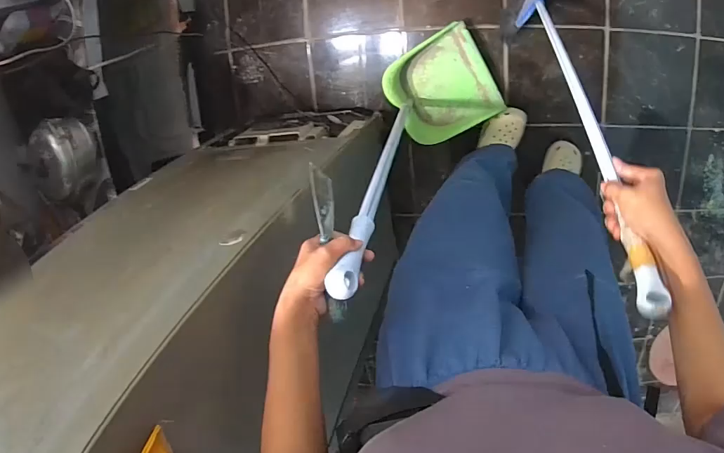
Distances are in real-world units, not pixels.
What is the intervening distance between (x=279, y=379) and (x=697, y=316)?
0.446m

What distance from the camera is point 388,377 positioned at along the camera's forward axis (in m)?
0.533

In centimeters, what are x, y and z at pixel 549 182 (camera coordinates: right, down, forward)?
(52.7, -12.2, 114.2)

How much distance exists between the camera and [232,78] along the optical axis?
4.558 feet

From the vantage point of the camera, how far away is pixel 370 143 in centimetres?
107.3

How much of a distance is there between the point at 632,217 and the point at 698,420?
235 millimetres

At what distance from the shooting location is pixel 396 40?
289.0cm

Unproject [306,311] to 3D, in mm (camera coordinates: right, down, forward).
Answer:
(-65, 94, 478)

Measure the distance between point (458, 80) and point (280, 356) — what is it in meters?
0.928

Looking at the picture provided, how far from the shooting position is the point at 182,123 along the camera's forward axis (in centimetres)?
134.1

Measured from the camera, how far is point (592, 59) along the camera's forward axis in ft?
3.435

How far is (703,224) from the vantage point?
116.2 cm

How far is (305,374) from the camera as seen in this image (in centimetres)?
45.9

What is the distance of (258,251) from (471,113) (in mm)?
811

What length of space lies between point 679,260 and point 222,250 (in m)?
0.589

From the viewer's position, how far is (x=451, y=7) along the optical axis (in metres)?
1.085

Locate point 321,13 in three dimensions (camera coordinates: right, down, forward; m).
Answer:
(-0.153, -0.634, 1.208)
